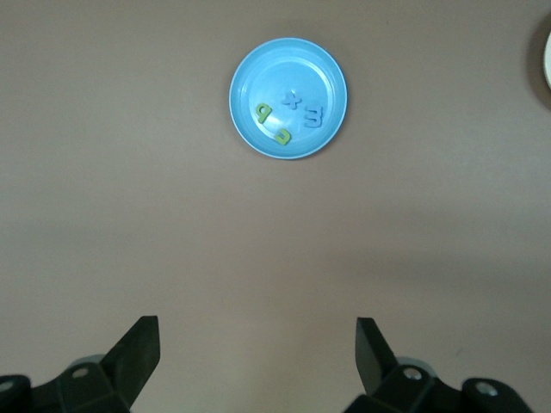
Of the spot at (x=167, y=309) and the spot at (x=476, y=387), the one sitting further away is the spot at (x=167, y=309).
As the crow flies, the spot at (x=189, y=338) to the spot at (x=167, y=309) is 7.3 cm.
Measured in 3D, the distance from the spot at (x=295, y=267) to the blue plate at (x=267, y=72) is 35.1 cm.
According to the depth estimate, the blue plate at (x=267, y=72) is 57.6 cm from the camera.
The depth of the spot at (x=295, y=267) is 62.3 cm.
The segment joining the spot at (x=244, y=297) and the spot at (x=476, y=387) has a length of 56.8 cm.
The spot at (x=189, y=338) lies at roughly 65.9 cm from the camera.
